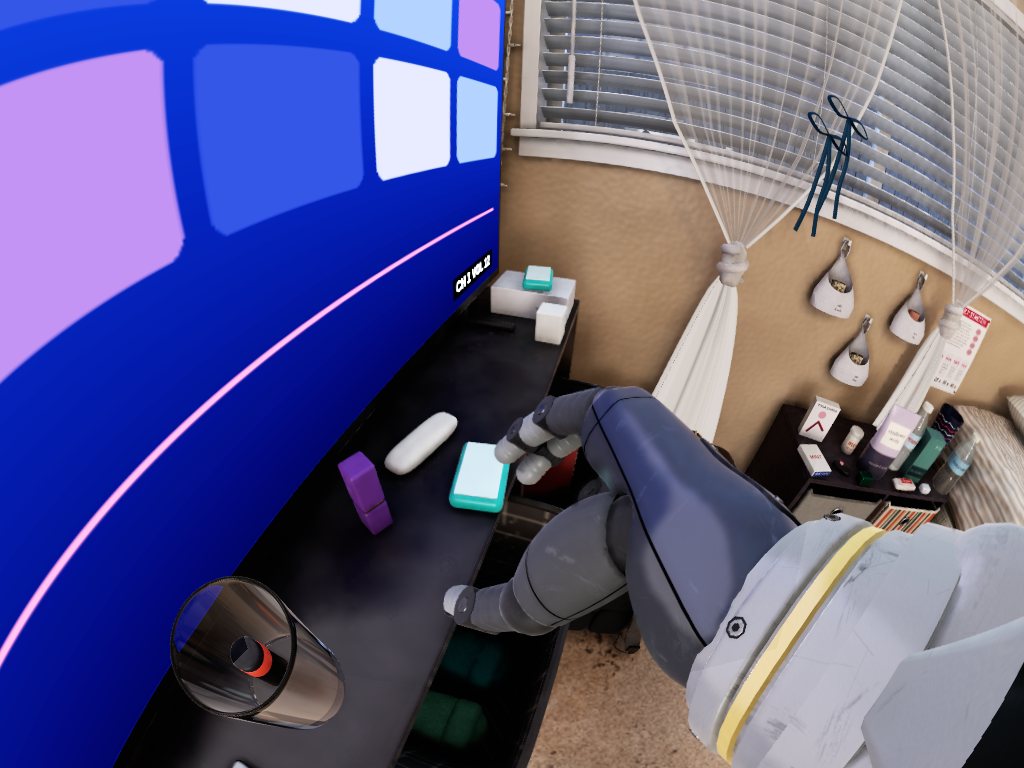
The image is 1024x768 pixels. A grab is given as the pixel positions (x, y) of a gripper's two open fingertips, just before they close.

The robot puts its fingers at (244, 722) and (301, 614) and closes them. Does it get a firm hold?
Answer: Yes

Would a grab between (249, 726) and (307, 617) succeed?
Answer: Yes

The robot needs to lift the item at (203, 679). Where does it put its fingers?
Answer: [[258, 732], [308, 617]]

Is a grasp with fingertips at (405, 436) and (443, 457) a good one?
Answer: Yes

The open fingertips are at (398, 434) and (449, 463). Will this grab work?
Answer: Yes

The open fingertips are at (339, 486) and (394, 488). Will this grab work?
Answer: Yes

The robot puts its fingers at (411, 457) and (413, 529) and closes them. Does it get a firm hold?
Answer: No

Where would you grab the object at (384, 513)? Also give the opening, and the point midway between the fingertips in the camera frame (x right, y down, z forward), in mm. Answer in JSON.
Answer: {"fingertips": [[364, 531], [373, 459]], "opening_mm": 69, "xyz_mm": [-107, 81, 272]}

